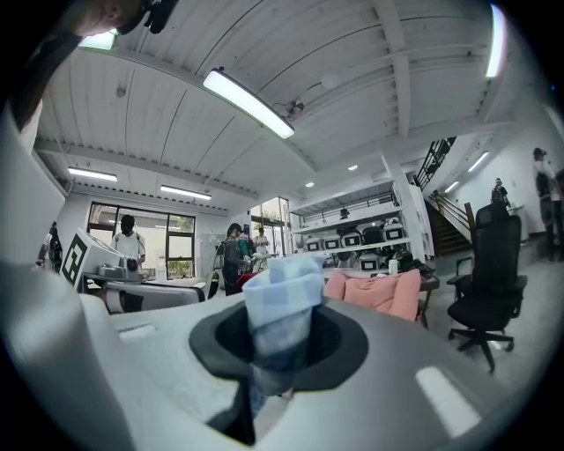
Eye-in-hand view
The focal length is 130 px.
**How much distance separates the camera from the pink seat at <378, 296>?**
Somewhere near 0.65 meters.

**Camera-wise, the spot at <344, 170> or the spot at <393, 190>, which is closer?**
The spot at <393, 190> is closest.

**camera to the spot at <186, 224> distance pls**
4.18 meters, roughly.

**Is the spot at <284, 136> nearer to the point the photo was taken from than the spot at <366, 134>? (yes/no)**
yes

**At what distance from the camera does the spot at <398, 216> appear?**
Depth: 1.86 meters.

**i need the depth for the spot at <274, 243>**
5.32 meters.

